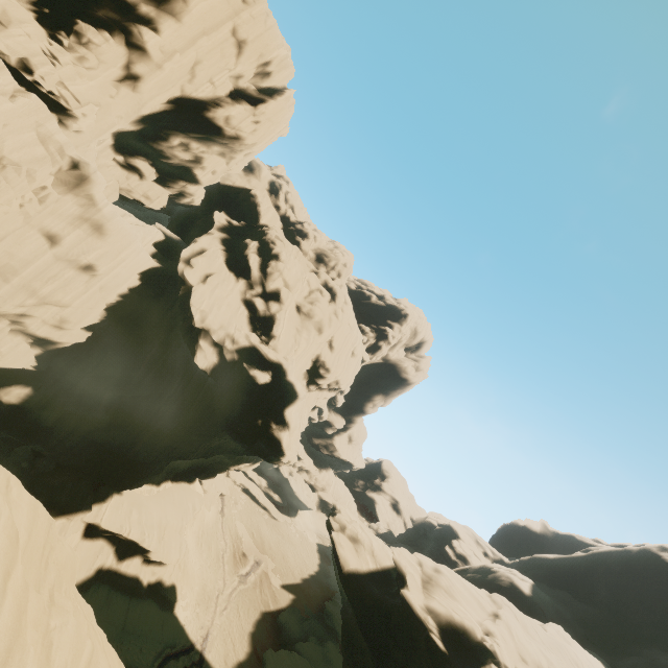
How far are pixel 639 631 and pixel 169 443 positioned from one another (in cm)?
5670

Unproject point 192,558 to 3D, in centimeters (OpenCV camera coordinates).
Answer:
(-1609, 2559, 3800)

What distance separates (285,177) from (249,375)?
2030 inches

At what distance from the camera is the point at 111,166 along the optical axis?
3195 centimetres

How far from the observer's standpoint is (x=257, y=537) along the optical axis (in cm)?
4894

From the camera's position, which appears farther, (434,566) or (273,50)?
(273,50)

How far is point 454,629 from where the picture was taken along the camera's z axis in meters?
21.2

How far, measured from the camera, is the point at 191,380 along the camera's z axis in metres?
29.8

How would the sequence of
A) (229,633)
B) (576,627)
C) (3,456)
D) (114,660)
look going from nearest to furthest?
(114,660), (3,456), (229,633), (576,627)

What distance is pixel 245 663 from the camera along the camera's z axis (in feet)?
105

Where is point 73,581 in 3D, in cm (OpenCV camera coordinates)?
(-1036, 986, 1328)

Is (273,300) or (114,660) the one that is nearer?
(114,660)

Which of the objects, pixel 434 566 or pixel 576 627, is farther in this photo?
pixel 576 627

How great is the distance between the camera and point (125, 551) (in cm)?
2927

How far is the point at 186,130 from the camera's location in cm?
3094

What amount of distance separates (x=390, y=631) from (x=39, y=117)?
3887 cm

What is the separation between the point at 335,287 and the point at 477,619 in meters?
36.1

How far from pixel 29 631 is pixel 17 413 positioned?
1978cm

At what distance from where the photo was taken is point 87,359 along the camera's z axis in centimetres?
2512

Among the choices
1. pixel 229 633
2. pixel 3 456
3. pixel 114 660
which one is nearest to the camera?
pixel 114 660

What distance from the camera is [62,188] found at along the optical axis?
21078 millimetres

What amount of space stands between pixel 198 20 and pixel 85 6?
676cm

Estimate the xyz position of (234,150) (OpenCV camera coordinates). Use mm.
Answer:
(-10520, -19332, 35250)
